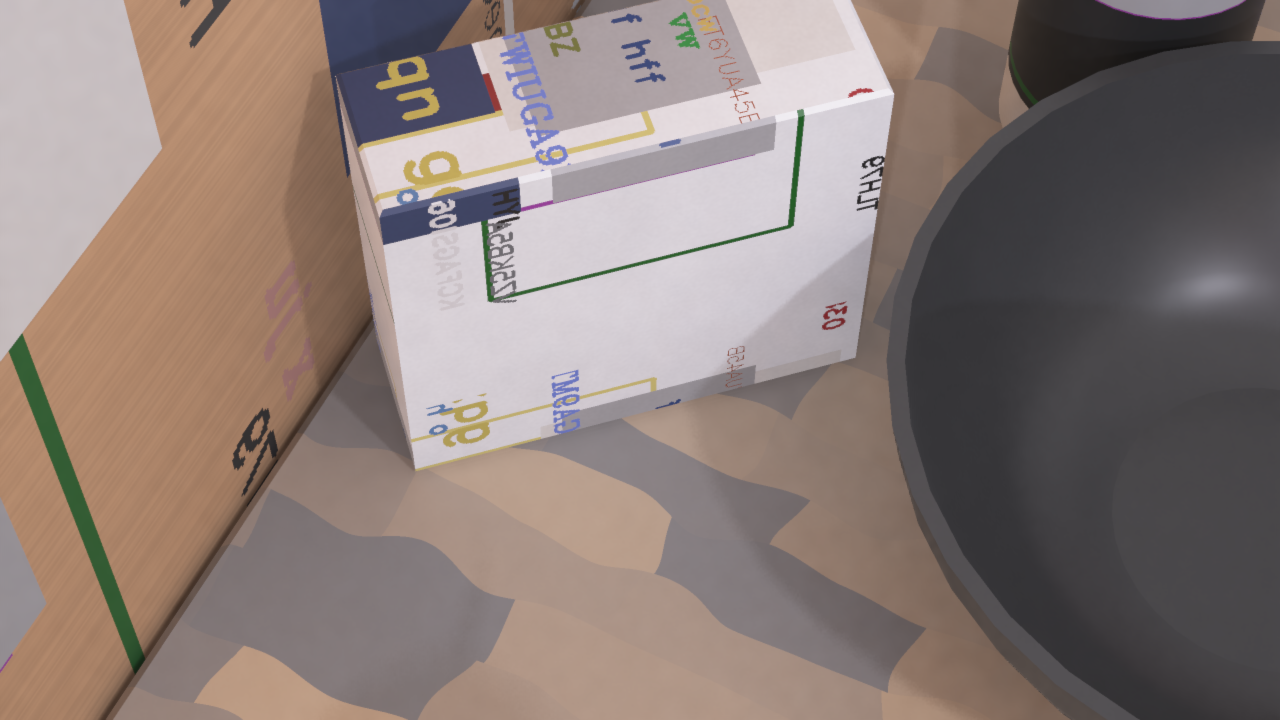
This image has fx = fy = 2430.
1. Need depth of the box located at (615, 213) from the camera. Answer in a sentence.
The depth at the box located at (615, 213) is 39 centimetres.
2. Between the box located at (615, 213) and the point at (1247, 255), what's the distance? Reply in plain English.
Straight-line distance, the box located at (615, 213) to the point at (1247, 255): 13 centimetres.
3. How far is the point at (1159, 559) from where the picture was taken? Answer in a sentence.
In camera coordinates, the point at (1159, 559) has a depth of 43 centimetres.
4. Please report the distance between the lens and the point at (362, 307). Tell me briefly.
The depth of the point at (362, 307) is 46 centimetres.
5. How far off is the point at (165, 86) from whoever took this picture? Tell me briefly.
The point at (165, 86) is at a depth of 35 centimetres.
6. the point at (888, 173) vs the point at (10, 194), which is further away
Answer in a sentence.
Between the point at (888, 173) and the point at (10, 194), the one lying at greater depth is the point at (888, 173).
